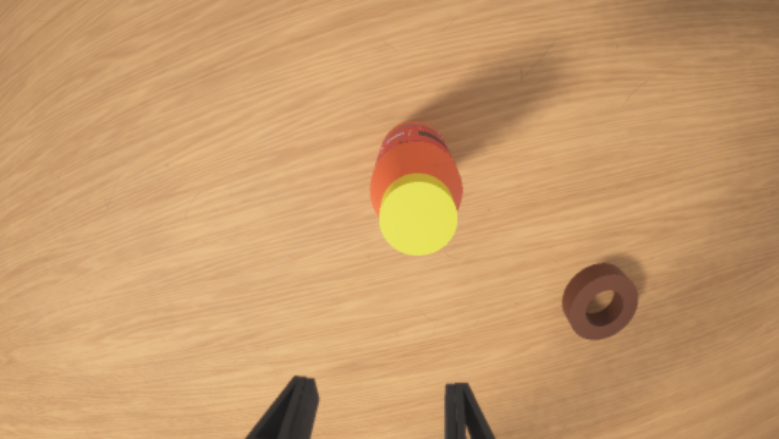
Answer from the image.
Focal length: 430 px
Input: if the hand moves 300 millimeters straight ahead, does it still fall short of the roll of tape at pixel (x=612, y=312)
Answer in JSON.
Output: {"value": false}
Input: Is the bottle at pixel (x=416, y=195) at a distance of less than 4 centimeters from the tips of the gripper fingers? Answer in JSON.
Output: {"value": false}
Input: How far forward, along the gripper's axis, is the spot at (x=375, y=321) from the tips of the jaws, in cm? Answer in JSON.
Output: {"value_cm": 18.5}
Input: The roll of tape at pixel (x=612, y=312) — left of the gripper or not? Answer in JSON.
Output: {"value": false}
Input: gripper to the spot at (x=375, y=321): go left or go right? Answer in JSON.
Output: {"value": "left"}
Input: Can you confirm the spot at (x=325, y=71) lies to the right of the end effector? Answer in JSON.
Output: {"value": false}
